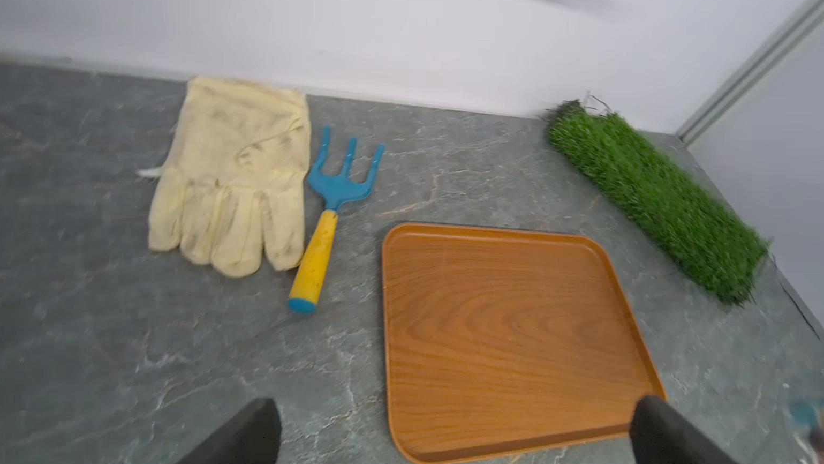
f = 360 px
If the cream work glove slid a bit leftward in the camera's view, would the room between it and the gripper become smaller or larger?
larger

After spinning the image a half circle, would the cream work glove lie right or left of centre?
right

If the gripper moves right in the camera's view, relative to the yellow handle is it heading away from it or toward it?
away from it

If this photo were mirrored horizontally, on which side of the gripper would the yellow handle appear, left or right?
right

